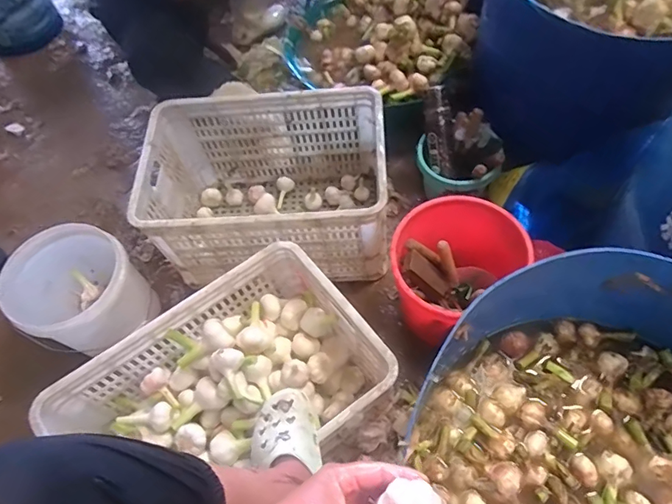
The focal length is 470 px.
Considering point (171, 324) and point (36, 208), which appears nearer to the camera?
point (171, 324)

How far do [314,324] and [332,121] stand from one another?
526 millimetres

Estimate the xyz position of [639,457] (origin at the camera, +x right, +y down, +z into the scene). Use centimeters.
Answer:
(49.8, 33.6, 70.4)

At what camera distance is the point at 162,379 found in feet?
3.035

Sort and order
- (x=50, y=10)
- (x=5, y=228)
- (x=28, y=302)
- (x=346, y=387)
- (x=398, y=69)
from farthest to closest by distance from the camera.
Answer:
(x=50, y=10) > (x=5, y=228) > (x=398, y=69) > (x=28, y=302) > (x=346, y=387)

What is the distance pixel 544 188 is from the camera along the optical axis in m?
1.082

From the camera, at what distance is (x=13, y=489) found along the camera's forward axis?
13.48 inches

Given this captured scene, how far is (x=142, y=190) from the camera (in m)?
1.041

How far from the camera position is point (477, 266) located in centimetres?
103.6

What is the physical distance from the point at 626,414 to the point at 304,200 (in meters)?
0.888

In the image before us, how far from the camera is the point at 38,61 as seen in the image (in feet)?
5.681

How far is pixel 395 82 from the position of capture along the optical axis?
1271 mm

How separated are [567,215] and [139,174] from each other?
94.7cm

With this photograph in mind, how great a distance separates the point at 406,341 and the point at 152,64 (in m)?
1.029

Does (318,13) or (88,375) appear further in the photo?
(318,13)

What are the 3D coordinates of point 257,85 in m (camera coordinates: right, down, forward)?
(-0.233, -0.500, 1.509)

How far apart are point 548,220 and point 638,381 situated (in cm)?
44.2

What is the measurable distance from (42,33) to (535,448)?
2.053m

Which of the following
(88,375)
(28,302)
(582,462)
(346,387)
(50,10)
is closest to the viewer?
(582,462)

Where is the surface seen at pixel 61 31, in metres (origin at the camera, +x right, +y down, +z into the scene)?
(-0.965, -0.768, 1.829)

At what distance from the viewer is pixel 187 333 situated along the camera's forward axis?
92.2 centimetres

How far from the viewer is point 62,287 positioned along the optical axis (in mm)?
1145

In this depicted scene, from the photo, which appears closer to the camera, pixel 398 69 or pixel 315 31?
pixel 398 69
